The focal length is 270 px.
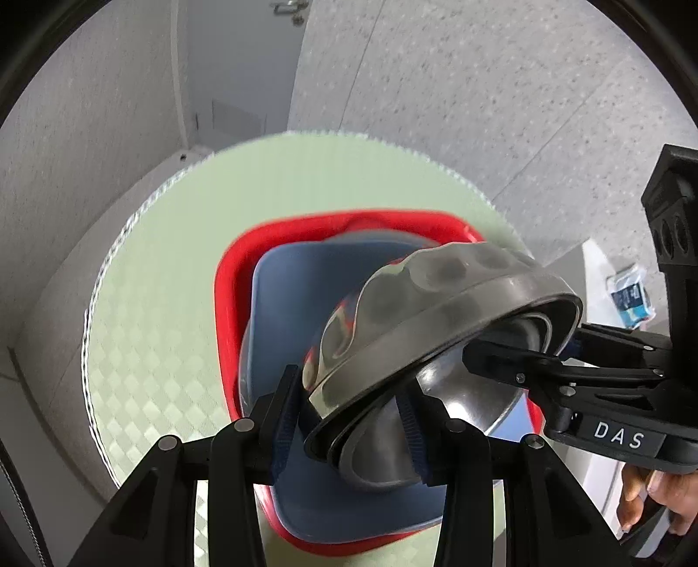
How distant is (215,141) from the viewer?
1.057m

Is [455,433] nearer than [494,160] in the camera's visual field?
Yes

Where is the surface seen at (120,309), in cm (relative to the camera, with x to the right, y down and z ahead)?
(-25.7, 1.2, 21.8)

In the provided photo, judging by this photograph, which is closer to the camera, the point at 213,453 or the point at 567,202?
the point at 213,453

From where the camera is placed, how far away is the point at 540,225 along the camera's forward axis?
0.560 metres

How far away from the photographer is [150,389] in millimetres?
205

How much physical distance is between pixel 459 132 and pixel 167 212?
2.005 feet

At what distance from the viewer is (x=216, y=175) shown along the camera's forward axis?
30.3 centimetres

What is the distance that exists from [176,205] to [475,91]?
60.9 centimetres

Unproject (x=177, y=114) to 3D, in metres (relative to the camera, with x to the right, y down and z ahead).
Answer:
(-1.013, -1.062, 1.047)

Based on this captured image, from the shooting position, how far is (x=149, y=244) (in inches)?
9.86

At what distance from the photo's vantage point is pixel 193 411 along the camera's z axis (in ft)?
0.689

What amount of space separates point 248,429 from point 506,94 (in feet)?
2.195

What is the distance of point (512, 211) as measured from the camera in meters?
0.585

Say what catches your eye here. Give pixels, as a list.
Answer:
- red tray (227, 305)

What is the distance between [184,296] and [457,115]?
63.7 centimetres

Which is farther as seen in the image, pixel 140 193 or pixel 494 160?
pixel 140 193

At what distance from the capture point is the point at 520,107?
385mm
